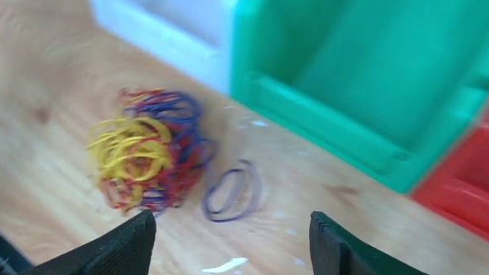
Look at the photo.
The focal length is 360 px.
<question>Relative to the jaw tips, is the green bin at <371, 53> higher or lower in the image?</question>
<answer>higher</answer>
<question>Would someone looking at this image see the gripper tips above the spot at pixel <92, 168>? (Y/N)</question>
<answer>N</answer>
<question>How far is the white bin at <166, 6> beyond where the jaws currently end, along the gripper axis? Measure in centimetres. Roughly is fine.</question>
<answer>20cm</answer>
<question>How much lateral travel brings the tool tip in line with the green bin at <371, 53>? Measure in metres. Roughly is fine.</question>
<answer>0.09m to the right</answer>
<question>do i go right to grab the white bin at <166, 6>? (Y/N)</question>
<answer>N</answer>
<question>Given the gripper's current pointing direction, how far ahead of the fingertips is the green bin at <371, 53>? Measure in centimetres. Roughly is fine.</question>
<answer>13cm</answer>
